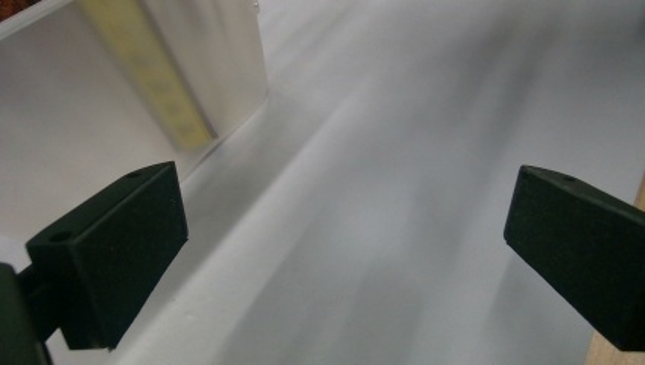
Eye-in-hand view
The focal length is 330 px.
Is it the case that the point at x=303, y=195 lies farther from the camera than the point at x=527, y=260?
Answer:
yes
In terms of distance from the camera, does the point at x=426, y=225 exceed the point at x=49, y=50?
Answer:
yes
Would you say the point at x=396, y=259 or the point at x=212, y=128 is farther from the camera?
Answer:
the point at x=212, y=128
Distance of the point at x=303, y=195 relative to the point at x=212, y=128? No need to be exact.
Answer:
6 centimeters
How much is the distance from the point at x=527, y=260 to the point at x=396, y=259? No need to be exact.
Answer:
5 centimeters
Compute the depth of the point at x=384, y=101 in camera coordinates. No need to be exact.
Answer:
18 centimeters
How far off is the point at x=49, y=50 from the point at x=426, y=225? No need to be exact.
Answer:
14 centimeters
